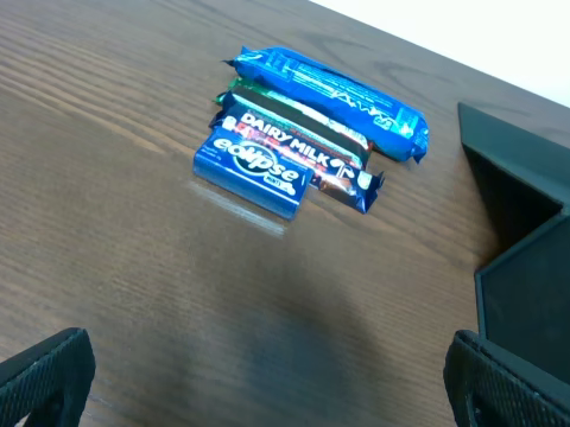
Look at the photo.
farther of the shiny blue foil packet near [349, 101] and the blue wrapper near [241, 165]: shiny blue foil packet
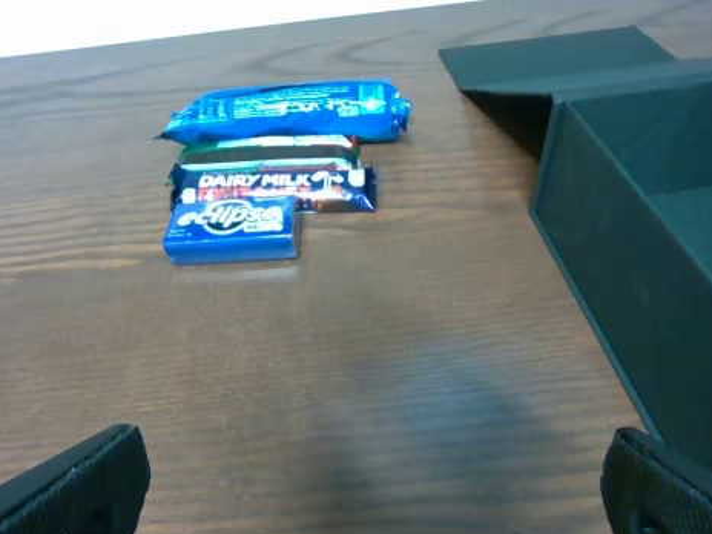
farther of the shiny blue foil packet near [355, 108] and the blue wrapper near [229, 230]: shiny blue foil packet
